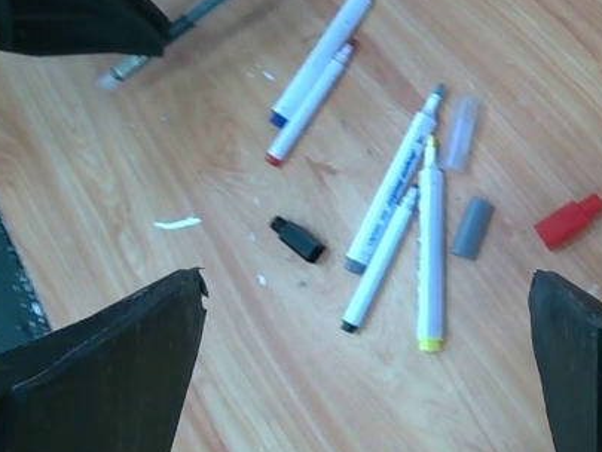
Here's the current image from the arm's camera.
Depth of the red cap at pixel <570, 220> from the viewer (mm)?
around 287 millimeters
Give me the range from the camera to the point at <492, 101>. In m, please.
around 0.328 meters
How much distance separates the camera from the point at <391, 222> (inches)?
around 13.1 inches
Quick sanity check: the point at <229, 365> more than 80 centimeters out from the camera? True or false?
false
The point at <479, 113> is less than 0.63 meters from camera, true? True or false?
true
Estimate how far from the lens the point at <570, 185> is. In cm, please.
around 30.1 centimeters
